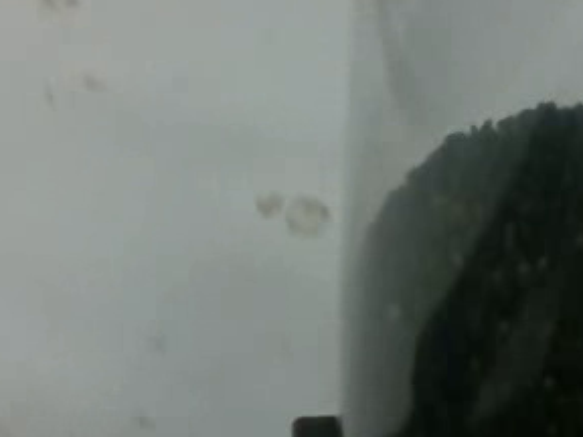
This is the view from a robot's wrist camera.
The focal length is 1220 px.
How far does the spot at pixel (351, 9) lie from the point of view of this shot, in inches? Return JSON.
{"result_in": 15.2}
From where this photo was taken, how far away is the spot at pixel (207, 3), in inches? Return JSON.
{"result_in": 15.5}
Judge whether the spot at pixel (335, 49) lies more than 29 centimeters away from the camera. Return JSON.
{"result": true}
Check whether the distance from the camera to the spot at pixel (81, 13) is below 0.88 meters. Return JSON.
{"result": true}
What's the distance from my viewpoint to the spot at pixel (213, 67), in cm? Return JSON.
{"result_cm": 37.4}
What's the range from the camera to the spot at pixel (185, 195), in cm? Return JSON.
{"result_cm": 33.9}
